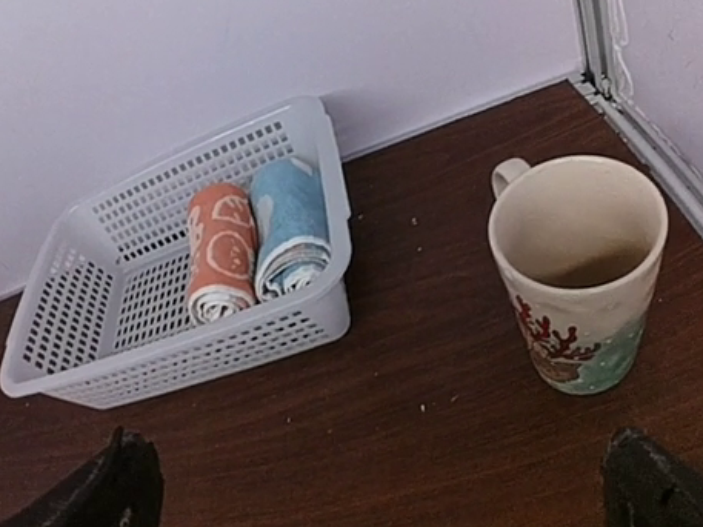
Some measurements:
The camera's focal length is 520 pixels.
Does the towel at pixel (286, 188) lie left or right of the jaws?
left
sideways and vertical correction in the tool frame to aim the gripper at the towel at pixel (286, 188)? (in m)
left 0.079 / down 0.100
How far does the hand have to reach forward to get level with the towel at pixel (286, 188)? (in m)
0.367
